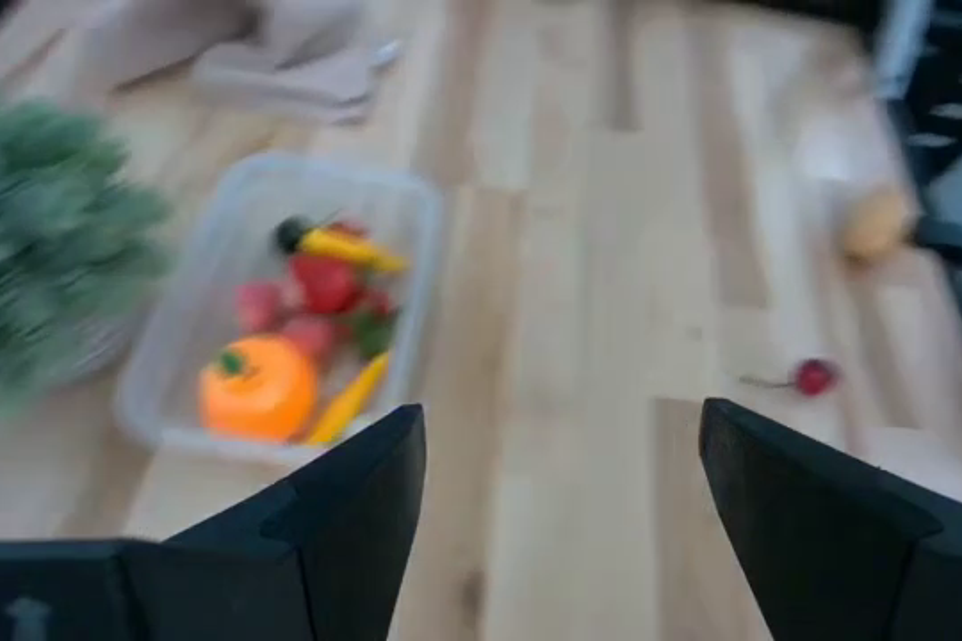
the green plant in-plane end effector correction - left: 19.8 cm, then up: 0.2 cm
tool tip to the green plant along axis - 13.1 cm
